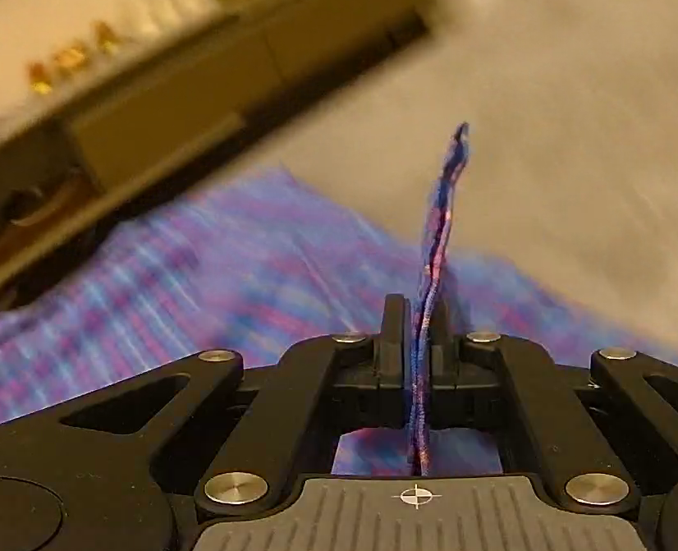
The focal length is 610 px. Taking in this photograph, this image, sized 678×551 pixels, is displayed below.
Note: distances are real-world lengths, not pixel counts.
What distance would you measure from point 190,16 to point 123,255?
142.8 centimetres

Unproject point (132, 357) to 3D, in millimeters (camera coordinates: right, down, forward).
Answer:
(-121, 50, 350)

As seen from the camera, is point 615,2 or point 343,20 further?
point 343,20

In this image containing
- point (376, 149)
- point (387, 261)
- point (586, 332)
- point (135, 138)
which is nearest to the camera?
point (586, 332)

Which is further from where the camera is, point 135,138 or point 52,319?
point 135,138

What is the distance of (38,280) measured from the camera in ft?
5.32

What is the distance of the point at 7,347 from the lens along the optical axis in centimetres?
40.3

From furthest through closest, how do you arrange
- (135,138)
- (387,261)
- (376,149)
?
1. (135,138)
2. (376,149)
3. (387,261)

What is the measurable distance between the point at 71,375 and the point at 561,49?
19.22 inches

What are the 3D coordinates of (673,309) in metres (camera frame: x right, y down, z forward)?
(0.147, 0.019, 0.248)

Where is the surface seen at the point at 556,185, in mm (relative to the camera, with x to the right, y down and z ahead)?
(131, -53, 356)

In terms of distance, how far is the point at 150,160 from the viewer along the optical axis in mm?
1528

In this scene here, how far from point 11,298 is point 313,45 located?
1137 millimetres

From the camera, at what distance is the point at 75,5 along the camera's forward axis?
1608 mm

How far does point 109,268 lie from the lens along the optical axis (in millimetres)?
433

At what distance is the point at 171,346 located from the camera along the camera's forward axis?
34.2cm

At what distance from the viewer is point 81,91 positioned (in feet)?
4.66

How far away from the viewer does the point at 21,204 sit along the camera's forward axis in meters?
1.52

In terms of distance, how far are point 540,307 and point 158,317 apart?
0.732ft

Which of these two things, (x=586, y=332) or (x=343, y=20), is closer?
(x=586, y=332)

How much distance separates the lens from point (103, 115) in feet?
4.67

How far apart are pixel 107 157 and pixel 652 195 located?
1.39 m

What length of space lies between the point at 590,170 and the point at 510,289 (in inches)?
4.68
